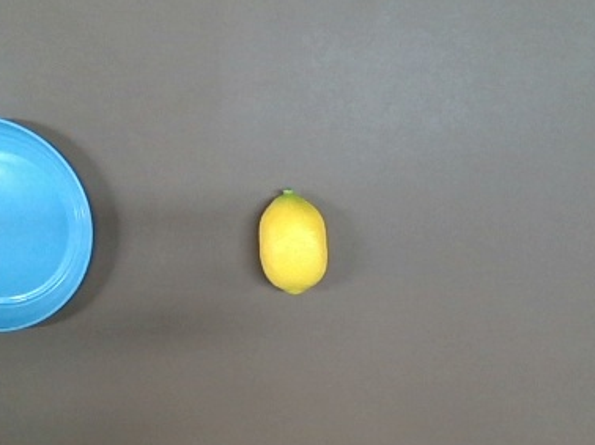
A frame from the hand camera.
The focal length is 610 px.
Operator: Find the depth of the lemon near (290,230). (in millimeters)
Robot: 519 mm
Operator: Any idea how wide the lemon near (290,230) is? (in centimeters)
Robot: 5.7 cm
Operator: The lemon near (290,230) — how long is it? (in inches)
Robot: 3.6 in
